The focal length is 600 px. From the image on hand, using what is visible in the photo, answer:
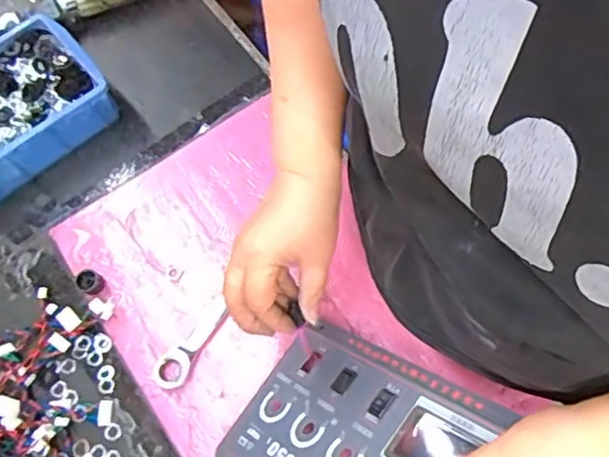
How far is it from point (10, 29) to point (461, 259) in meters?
0.60

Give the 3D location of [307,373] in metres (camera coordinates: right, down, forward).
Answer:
(0.006, 0.122, 0.511)

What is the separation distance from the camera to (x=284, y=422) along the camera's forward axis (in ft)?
1.59

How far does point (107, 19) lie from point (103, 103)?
0.14m

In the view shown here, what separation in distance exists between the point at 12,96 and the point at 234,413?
39.5 centimetres

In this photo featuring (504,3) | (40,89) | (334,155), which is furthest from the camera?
(40,89)

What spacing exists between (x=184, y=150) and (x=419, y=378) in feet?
1.19

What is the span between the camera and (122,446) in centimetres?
54.9

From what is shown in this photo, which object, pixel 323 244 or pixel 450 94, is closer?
pixel 450 94

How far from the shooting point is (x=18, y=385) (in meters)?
0.57

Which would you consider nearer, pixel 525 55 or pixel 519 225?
pixel 525 55

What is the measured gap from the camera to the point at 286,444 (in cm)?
46.8

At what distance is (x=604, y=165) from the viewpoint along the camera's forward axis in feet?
0.60

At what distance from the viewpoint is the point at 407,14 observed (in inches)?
8.07

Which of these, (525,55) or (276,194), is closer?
(525,55)

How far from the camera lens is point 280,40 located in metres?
0.45

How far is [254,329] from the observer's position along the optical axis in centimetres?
48.5

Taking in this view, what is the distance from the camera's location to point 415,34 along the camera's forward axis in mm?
205

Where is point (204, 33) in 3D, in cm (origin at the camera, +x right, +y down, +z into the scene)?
(-11.4, -23.2, 72.6)

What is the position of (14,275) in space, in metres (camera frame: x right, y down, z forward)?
(-0.276, 0.045, 0.624)

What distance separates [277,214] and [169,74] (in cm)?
33.8

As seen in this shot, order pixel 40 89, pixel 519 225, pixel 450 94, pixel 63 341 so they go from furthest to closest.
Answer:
pixel 40 89
pixel 63 341
pixel 519 225
pixel 450 94

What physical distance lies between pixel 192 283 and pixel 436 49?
43.2cm
